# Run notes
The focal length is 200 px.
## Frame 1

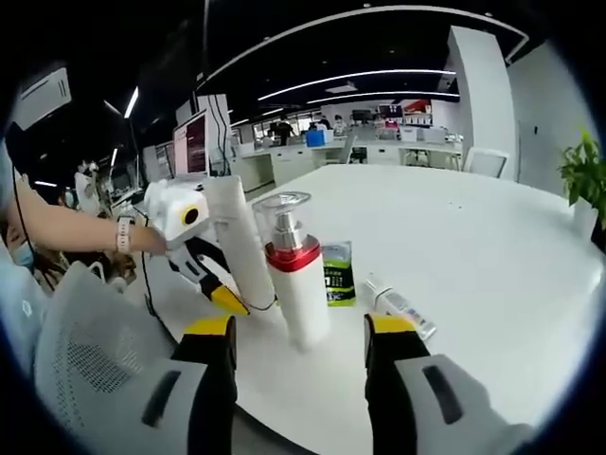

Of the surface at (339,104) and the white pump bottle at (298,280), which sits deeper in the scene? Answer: The more distant is the surface at (339,104).
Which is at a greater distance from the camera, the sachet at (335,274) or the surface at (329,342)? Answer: It's the sachet at (335,274).
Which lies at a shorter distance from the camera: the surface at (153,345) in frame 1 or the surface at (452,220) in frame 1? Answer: The surface at (153,345) in frame 1 is closer.
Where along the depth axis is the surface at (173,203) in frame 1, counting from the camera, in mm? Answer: Maybe 201 millimeters.
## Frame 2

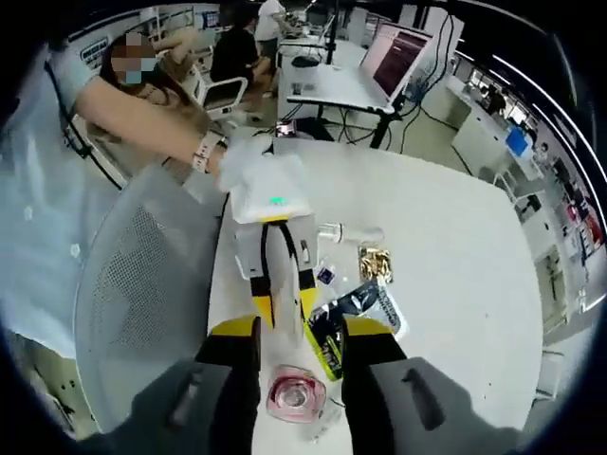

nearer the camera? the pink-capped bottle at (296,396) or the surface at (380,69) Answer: The nearer one is the pink-capped bottle at (296,396).
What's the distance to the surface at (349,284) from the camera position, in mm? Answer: Around 307 millimeters.
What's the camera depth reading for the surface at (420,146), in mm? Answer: Estimated at 1862 millimeters.
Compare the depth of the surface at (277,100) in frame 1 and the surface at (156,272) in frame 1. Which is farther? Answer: The surface at (277,100) in frame 1 is the farther one.
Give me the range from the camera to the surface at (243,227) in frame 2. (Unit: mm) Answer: Close to 205 millimeters.
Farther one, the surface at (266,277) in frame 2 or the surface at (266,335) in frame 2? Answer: The farther one is the surface at (266,335) in frame 2.
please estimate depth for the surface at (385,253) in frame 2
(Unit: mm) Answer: Its depth is about 343 millimeters.
